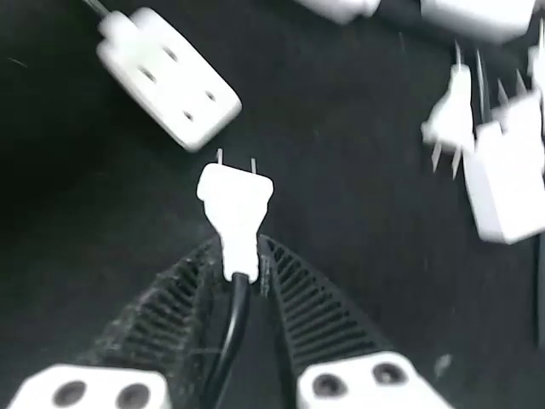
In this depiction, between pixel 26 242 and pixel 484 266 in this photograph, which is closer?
pixel 26 242

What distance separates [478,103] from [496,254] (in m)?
0.08

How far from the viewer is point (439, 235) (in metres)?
0.20

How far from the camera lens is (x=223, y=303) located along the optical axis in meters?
0.17

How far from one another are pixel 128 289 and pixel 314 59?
135 millimetres

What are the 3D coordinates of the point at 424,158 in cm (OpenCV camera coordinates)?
(8.1, -2.1, 20.1)

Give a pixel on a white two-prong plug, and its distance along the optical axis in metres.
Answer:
(236, 199), 0.122 metres

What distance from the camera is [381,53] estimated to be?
0.630 ft

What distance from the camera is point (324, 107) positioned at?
0.612 ft

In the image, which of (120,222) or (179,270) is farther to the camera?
(120,222)

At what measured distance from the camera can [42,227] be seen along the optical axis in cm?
16.0

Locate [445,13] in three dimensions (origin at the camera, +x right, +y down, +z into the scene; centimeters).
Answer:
(8.8, -9.2, 19.1)

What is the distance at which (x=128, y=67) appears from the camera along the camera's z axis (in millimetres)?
149

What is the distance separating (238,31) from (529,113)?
0.15 metres

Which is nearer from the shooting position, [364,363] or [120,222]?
[364,363]

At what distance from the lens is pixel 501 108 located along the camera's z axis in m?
0.21

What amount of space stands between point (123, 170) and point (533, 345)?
0.801ft

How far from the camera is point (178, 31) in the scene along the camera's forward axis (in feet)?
0.56

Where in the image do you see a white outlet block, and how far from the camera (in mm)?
[170, 81], 152 mm
